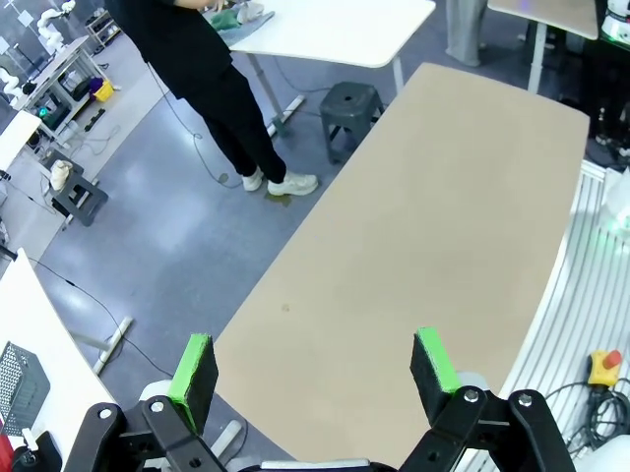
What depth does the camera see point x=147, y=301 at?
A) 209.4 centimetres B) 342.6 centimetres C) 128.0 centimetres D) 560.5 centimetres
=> A
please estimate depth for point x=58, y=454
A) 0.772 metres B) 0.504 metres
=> A
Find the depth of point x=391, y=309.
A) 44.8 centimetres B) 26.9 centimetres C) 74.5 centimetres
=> C
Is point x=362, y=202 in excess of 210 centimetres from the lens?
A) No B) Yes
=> A
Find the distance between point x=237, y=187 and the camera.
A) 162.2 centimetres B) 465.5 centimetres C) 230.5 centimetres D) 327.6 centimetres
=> C
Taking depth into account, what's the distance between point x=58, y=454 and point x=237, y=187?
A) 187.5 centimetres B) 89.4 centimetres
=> A
